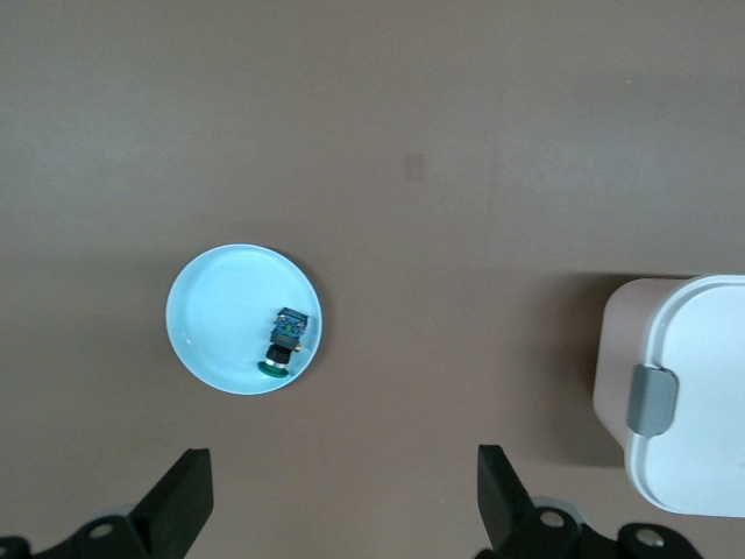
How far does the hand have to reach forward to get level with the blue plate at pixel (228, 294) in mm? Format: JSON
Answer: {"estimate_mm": 382}
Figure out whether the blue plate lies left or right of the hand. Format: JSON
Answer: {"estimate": "left"}
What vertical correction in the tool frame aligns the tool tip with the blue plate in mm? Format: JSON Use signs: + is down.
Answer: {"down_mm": -17}
